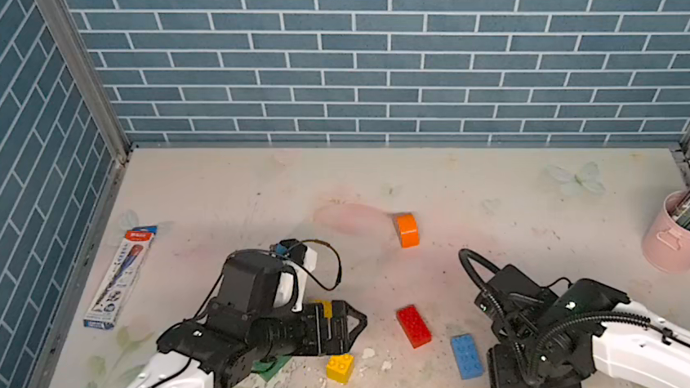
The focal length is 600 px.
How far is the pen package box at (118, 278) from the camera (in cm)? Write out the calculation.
Edges: (94, 330), (143, 226)
Actual span ≈ 20.1 cm
Span in pixels = √((143 - 94)² + (330 - 226)²) = 115 px
Distance from the camera = focal length · actual span / span in pixels = 600 · 20.1 / 115 = 104.9 cm
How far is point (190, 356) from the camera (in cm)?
58.7
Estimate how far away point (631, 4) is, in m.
1.026
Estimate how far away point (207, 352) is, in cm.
59.8
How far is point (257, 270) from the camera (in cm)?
65.1
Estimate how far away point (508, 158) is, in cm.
122.7
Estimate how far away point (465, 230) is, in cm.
109.9
